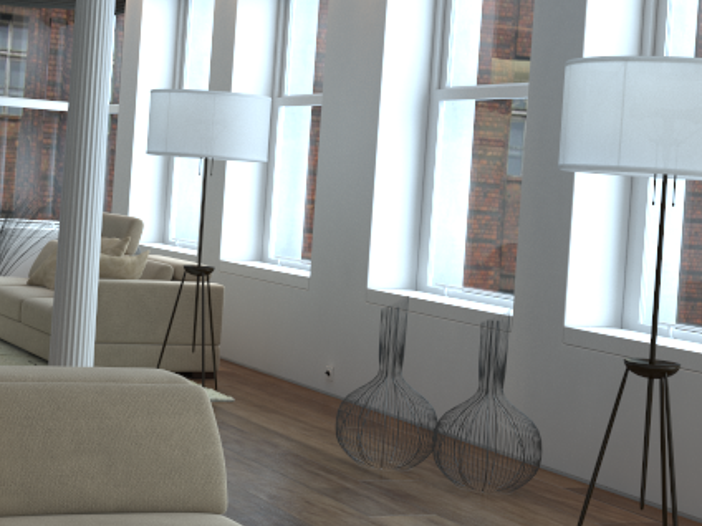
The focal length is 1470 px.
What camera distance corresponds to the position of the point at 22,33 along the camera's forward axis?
13238 mm

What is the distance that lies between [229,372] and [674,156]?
5.17 m

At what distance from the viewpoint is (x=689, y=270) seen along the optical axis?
22.2 ft

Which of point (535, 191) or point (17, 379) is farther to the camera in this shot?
point (535, 191)

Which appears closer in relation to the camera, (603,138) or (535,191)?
(603,138)

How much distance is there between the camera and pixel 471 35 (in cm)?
838

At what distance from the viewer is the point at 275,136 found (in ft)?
33.9

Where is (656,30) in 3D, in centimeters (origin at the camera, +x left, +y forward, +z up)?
(-141, 705, 109)

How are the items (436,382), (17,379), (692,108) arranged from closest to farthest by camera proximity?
(17,379) → (692,108) → (436,382)

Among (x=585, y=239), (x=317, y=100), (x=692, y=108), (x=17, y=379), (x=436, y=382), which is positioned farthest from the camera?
(x=317, y=100)

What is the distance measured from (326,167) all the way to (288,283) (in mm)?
844

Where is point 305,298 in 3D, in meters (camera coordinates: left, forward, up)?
(0.29, 9.18, -0.22)

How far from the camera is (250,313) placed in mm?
9846

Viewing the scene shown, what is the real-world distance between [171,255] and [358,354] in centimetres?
290

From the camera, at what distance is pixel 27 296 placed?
376 inches

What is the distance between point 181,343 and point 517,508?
3.36m

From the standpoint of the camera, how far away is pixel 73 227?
19.4 ft

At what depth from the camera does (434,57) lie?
861 centimetres

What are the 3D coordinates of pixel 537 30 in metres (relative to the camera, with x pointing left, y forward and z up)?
(-0.89, 7.23, 1.13)

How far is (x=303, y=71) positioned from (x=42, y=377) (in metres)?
6.51

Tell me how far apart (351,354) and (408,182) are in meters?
1.05

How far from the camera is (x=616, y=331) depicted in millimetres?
6915

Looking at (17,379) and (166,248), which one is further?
(166,248)
